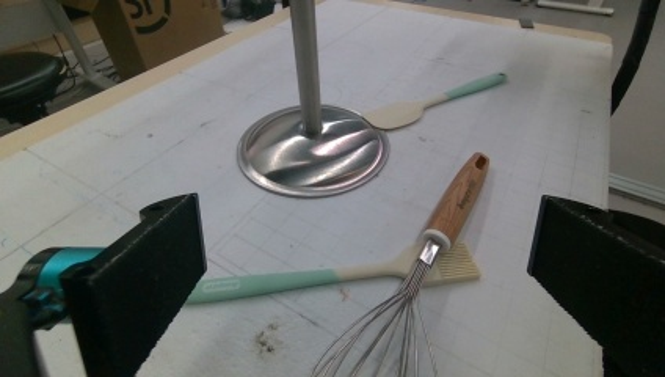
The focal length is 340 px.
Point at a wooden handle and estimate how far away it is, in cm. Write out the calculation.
Pixel: (449, 215)
Endpoints: (449, 188), (474, 202)
Span in the image = √((474 - 449)² + (202 - 188)²) = 29 px
Real span ≈ 2.1 cm
Distance = focal length × real span / span in the image = 340 × 2.1 / 29 = 24.6 cm
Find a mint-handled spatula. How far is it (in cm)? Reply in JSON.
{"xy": [396, 115], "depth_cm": 36.9}
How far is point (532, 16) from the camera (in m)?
2.378
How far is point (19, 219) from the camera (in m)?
0.272
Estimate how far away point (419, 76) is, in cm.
44.2
